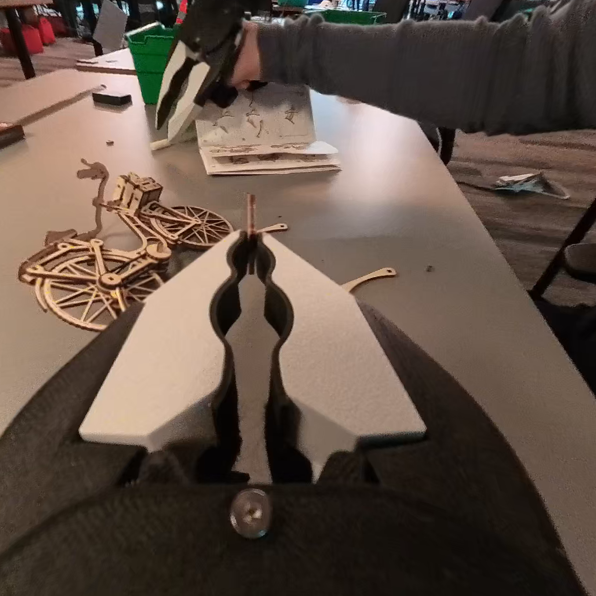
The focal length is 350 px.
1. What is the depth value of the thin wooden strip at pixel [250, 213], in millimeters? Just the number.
143
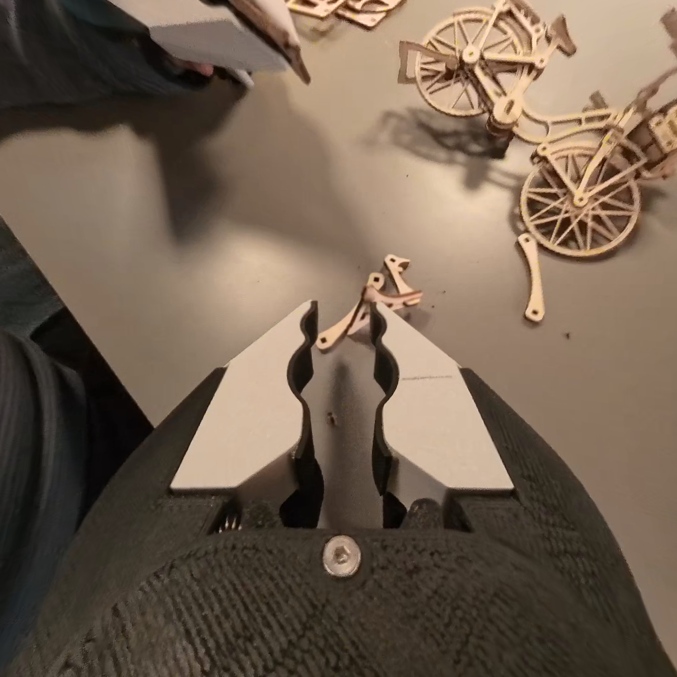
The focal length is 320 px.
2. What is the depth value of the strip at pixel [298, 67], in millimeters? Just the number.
135
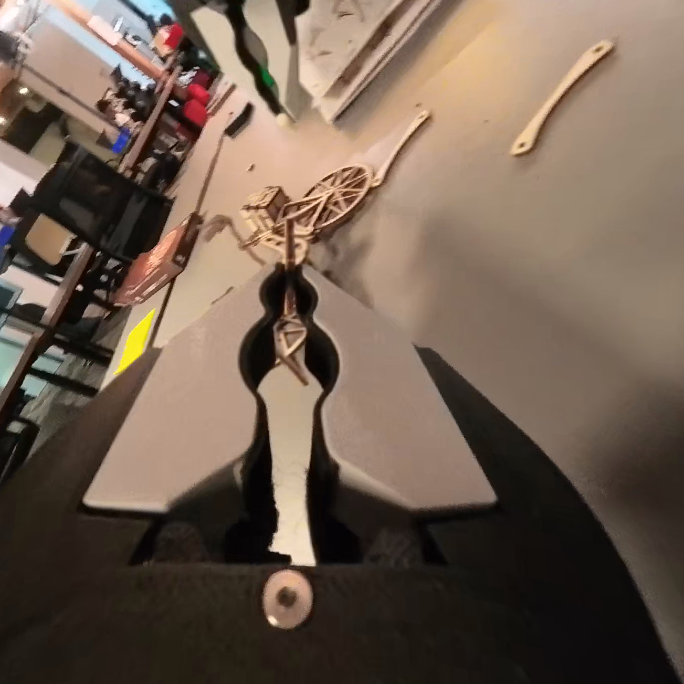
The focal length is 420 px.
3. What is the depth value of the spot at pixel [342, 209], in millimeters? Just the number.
276
